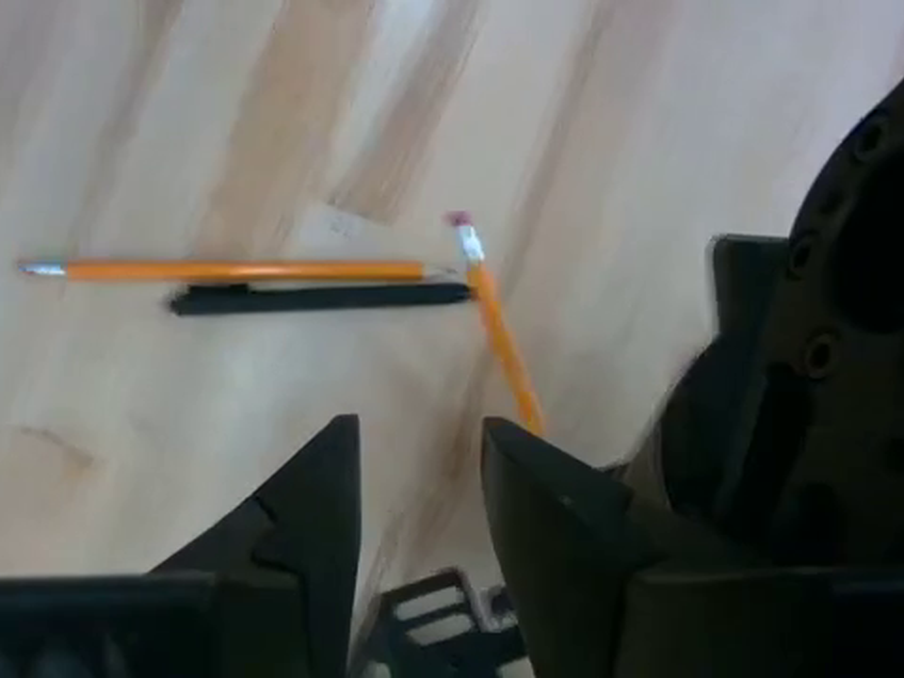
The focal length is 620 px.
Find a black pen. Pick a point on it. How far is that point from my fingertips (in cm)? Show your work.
Where the fingertips would meet: pixel (436, 442), depth ≈ 10.9 cm
Black pen: pixel (315, 296), depth ≈ 27.6 cm
Ahead = object depth − fingertip depth = 27.6 − 10.9 = 16.7 cm
Right of the fingertips ≈ -3.8 cm
Down from the fingertips ≈ -3.7 cm
Total distance = √(ahead² + right² + down²) = √(16.7² + (-3.8)² + (-3.7)²) = 17.5 cm
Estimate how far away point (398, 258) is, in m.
0.281
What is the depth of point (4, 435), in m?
0.265
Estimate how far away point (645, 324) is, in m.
0.288
